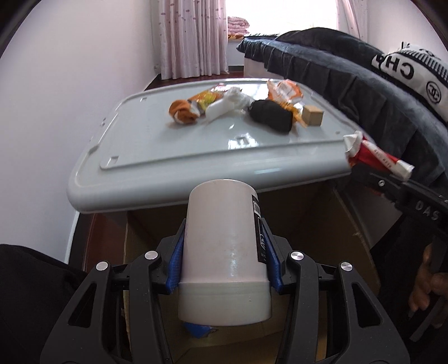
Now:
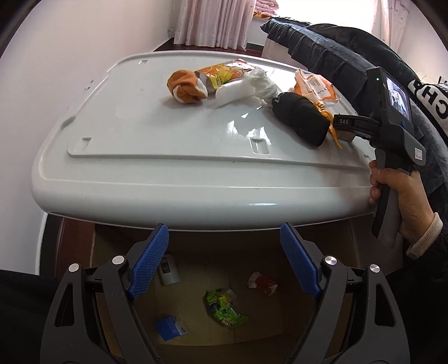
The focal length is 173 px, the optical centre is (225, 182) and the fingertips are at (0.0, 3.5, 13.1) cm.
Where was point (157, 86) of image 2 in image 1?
[160, 115]
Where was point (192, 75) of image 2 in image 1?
[186, 102]
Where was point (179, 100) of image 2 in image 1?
[180, 121]
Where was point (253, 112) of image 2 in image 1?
[237, 121]
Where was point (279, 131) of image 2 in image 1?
[257, 129]
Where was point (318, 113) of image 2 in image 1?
[282, 109]
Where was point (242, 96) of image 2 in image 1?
[226, 111]
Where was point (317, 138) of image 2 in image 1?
[285, 126]
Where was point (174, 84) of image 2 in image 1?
[174, 111]
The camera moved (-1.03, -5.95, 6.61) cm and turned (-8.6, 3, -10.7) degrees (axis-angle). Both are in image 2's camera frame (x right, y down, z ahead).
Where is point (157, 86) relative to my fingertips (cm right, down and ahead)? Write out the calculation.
Match in image 1: (160, 115)
Lens distortion: too large to triangulate
Depth by eye ≈ 24.9 cm
Right of the camera ≈ -11.7 cm
Down from the camera ≈ -16.6 cm
From the fingertips = (right, down, depth) − fingertips = (-11.7, -16.6, 24.9) − (0.0, 3.5, 13.1) = (-11.7, -20.1, 11.8) cm
Would the fingertips close on that exact spot? no
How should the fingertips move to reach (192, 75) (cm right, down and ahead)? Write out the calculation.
Match in image 1: (186, 102)
Lens distortion: too large to triangulate
Depth by eye ≈ 20.5 cm
Right of the camera ≈ -4.6 cm
Down from the camera ≈ -14.9 cm
From the fingertips = (right, down, depth) − fingertips = (-4.6, -14.9, 20.5) − (0.0, 3.5, 13.1) = (-4.6, -18.4, 7.4) cm
Would the fingertips close on that exact spot? no
